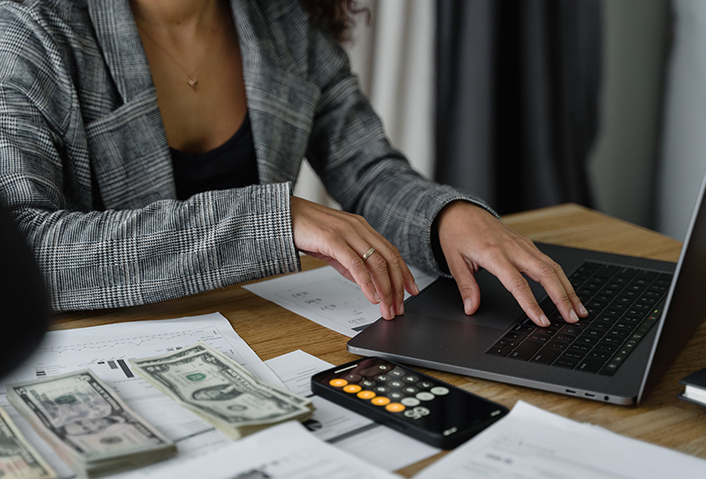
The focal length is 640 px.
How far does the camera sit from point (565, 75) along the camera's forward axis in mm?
2125

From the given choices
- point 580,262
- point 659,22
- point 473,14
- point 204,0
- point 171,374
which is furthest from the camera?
point 659,22

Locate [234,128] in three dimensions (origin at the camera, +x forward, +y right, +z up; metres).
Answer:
(1.11, -0.20, 0.19)

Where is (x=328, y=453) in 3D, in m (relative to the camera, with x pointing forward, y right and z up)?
(0.46, -0.02, -0.15)

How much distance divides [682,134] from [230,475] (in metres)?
2.31

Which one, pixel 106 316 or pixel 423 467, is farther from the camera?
pixel 106 316

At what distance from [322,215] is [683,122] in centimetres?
198

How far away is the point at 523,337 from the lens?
0.66 meters

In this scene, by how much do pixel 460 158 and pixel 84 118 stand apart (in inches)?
53.4

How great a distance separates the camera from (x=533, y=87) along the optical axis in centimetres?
201

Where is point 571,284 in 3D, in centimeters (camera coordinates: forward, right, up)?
(81, 27, -6)

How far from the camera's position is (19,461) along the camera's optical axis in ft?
1.46

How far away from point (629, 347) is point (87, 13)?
84 cm

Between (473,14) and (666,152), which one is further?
(666,152)

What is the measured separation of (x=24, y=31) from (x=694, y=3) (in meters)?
2.11

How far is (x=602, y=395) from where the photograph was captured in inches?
21.4

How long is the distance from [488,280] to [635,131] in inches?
75.5

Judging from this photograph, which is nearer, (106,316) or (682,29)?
(106,316)

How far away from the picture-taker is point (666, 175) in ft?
7.91

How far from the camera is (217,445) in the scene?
0.48 meters

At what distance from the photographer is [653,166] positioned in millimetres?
2482

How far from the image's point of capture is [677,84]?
2301mm

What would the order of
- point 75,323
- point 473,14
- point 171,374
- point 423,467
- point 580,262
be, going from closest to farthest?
point 423,467
point 171,374
point 75,323
point 580,262
point 473,14
